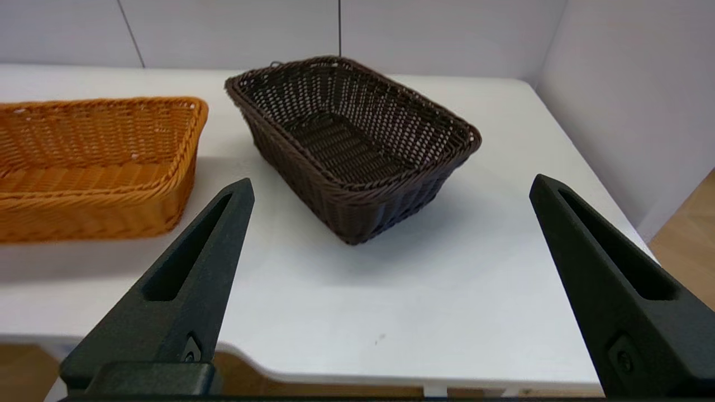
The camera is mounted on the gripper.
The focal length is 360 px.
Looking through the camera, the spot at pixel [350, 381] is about 27.7 centimeters away.
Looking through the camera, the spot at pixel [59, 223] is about 34.7 centimeters away.
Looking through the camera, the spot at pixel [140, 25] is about 67.6 centimeters away.
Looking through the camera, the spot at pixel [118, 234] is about 37.1 centimeters away.
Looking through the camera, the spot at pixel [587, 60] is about 56.6 centimeters away.
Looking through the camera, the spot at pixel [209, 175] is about 46.6 centimeters away.
